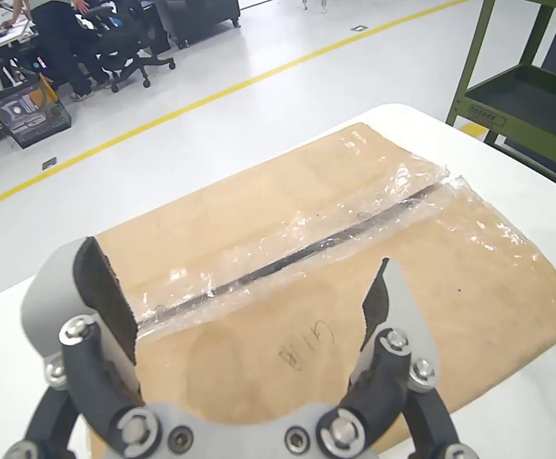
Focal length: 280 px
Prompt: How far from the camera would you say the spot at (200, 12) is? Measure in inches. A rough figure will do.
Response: 112

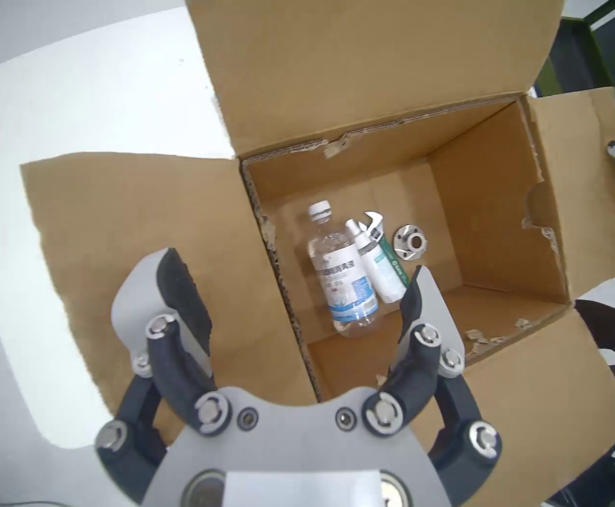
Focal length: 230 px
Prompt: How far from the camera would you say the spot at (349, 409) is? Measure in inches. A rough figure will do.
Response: 2

